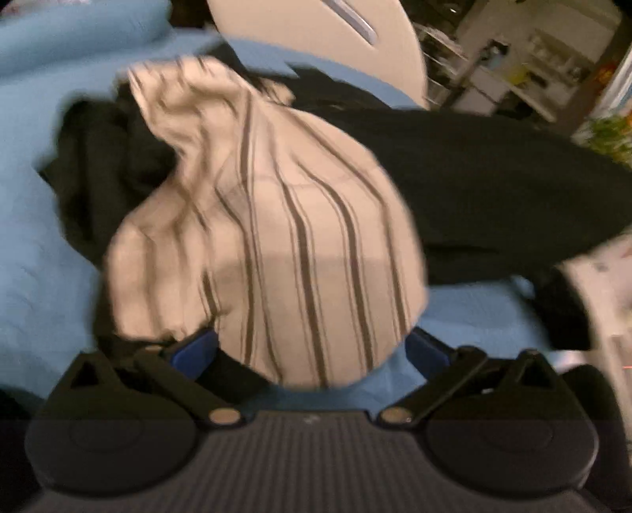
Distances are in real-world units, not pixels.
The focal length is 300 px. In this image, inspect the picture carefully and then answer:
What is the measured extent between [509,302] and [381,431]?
0.316 m

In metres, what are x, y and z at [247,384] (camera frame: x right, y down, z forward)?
(-0.033, 0.057, 0.141)

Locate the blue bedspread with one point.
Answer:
(36, 276)

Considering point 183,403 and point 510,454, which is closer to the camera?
point 510,454

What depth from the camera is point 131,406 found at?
2.26 inches

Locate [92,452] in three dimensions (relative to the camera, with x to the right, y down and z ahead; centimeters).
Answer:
(-4.6, 3.8, 4.0)

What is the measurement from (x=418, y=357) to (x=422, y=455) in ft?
0.263

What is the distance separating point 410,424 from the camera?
0.060 m

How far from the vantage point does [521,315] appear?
287 millimetres

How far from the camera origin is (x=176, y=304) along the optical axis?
5.62 inches

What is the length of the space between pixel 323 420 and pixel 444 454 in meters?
0.029

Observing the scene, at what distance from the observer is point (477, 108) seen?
2.136 meters

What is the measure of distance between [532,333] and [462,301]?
0.417 ft

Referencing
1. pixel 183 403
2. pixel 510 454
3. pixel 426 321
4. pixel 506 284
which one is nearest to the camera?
pixel 510 454

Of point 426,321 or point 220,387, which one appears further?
point 426,321

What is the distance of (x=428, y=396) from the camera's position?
0.070 meters

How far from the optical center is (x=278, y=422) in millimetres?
62

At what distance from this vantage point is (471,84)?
2.092 m
